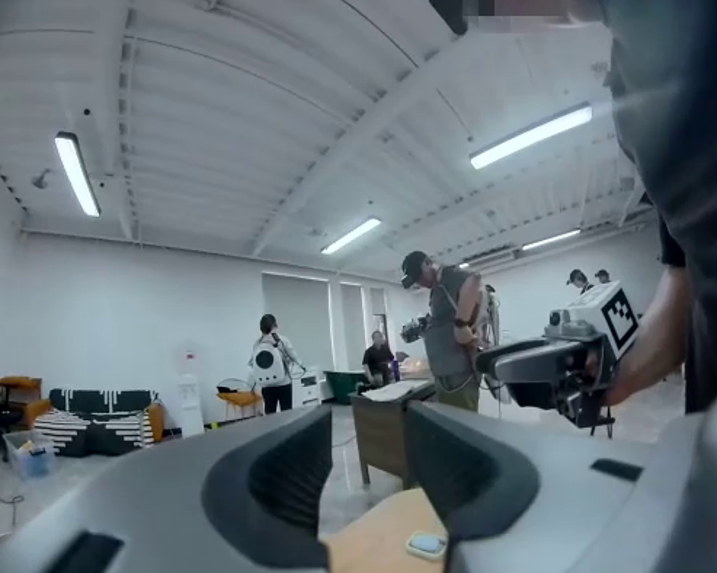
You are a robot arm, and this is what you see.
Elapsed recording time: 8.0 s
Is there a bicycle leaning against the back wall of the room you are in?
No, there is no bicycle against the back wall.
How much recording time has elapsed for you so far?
8.0 s
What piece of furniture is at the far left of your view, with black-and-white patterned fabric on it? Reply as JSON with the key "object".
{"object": "sofa"}
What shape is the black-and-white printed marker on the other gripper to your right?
Square
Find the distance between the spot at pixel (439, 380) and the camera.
Around 1.22 m
